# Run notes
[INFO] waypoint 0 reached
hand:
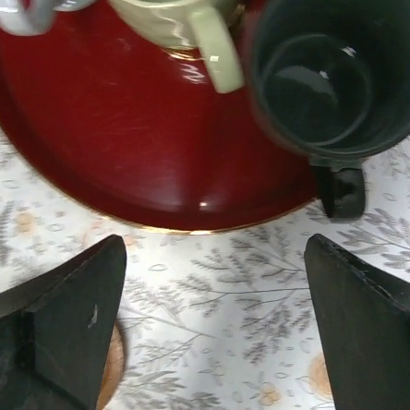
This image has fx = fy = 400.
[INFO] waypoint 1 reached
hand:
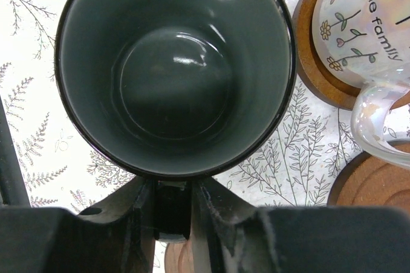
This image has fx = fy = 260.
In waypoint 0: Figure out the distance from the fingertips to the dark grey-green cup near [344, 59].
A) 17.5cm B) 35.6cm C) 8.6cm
A)
